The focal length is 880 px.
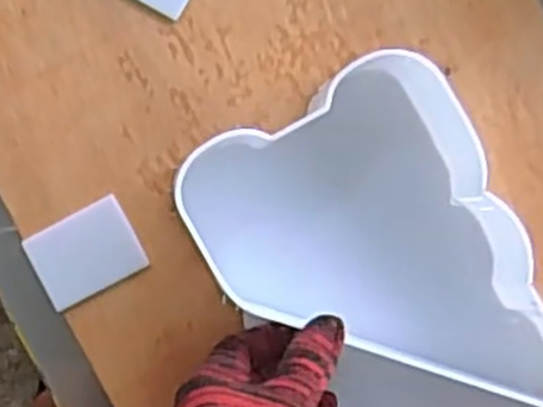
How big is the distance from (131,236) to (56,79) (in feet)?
0.351

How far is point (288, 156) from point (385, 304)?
11.0cm

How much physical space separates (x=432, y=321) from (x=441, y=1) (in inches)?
7.58

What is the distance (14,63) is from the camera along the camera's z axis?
52.3 cm

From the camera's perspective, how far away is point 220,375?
0.477 meters

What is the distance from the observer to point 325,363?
470 mm

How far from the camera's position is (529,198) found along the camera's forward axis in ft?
1.868

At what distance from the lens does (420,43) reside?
1.831 feet

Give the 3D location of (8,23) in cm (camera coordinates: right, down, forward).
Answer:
(-16.1, -11.2, 52.5)

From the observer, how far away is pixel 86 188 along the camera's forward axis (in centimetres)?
53.1

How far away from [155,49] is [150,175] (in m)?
0.077

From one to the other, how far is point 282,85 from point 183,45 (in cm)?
6.4

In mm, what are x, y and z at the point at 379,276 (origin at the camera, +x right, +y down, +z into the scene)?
(64, 46, 568)

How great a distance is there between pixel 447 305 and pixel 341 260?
68mm

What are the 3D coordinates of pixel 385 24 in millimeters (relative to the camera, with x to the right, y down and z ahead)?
(64, -106, 555)

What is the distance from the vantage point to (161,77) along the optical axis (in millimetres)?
538

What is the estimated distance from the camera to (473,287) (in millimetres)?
564

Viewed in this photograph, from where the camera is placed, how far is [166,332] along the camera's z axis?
1.757 feet
